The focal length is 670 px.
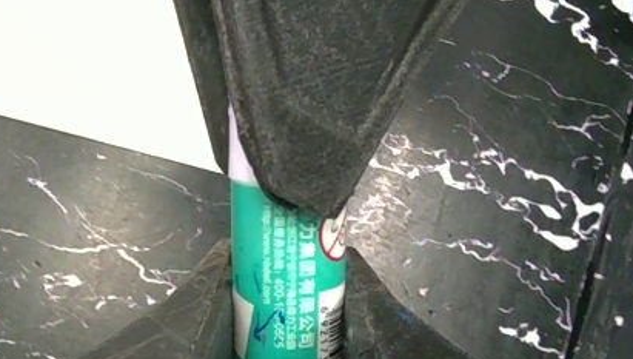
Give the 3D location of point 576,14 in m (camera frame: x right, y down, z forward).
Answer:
(0.178, -0.113, 0.458)

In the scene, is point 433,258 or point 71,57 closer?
point 71,57

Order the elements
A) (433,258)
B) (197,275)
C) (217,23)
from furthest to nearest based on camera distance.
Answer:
(433,258) > (197,275) > (217,23)

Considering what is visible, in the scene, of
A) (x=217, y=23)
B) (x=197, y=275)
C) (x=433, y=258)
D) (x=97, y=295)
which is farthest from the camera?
(x=433, y=258)

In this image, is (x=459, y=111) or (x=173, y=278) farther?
(x=459, y=111)

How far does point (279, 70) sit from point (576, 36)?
410 mm

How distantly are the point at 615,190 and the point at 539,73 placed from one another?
0.091m

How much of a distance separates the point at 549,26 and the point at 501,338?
20.9 cm

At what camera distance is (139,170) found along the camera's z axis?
1.217 feet

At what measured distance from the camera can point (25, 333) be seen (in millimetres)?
342

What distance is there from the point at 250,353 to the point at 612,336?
1.219ft

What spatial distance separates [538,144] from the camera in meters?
0.431

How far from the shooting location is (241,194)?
107mm

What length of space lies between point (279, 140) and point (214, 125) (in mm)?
20

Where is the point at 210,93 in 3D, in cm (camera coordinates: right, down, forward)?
(-1.8, -1.4, 10.9)

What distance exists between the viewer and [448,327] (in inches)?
15.53

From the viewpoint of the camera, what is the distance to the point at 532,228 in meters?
0.419

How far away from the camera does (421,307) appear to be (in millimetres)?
393

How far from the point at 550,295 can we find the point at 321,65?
35.7cm

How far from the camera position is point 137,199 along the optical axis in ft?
1.207

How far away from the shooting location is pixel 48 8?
37.6cm

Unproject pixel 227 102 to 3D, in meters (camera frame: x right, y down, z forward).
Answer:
(-0.015, -0.013, 0.108)

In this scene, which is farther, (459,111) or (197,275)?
(459,111)
